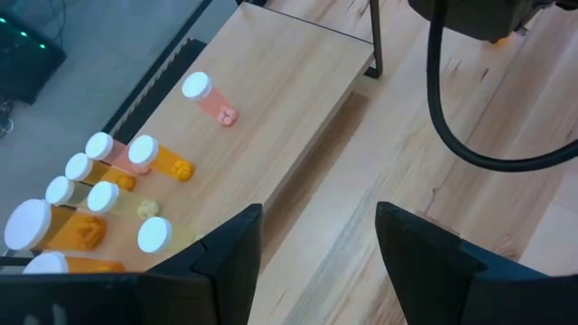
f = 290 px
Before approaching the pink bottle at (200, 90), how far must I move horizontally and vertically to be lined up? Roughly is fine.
Left: 92 mm, then up: 29 mm
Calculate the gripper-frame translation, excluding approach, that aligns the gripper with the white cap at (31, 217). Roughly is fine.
Left: 243 mm, then down: 76 mm
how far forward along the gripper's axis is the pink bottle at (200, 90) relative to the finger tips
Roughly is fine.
168 mm
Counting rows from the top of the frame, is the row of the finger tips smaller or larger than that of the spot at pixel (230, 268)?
Smaller
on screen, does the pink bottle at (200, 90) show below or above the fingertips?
Above
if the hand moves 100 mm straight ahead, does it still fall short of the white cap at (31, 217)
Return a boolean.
True
